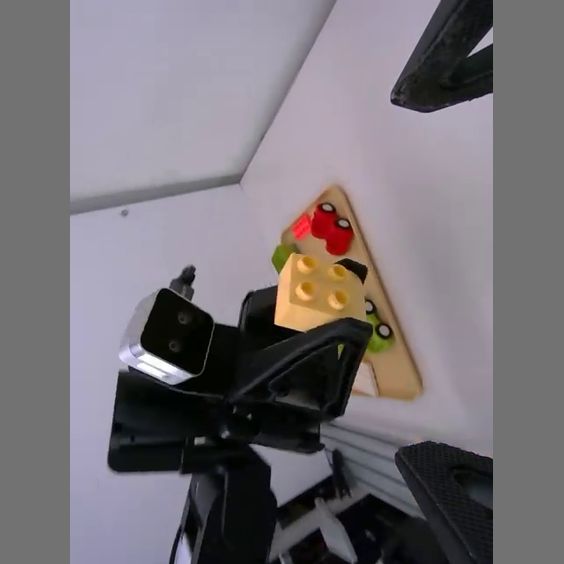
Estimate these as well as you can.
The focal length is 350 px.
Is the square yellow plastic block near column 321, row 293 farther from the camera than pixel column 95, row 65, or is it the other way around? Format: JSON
{"answer": "pixel column 95, row 65"}

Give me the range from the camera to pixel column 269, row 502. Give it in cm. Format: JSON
{"answer_cm": 25.5}

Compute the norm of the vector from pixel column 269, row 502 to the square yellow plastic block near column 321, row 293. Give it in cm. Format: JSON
{"answer_cm": 18.6}

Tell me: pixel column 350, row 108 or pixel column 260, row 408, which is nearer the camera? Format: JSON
{"answer": "pixel column 260, row 408"}

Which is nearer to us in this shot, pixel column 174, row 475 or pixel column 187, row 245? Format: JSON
{"answer": "pixel column 174, row 475"}

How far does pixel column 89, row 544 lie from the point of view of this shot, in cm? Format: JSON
{"answer_cm": 63.0}

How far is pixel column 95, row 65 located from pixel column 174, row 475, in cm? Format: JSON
{"answer_cm": 73.8}

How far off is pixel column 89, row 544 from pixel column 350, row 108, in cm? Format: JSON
{"answer_cm": 87.5}

